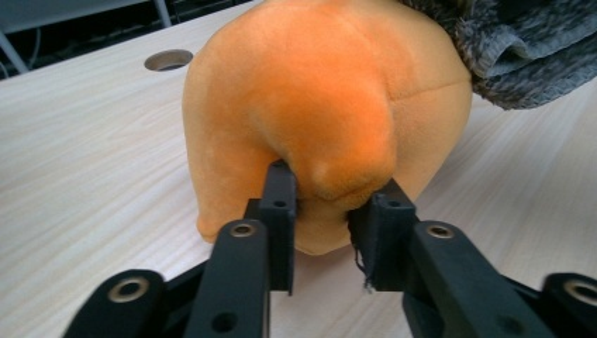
The point at (x=459, y=113) — depth (cm)?
11.7 centimetres
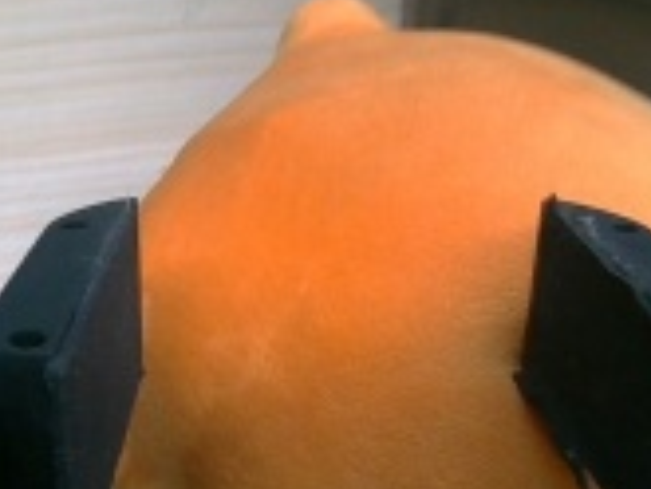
The toy at (x=416, y=345) — depth (cm)?
10.2 centimetres
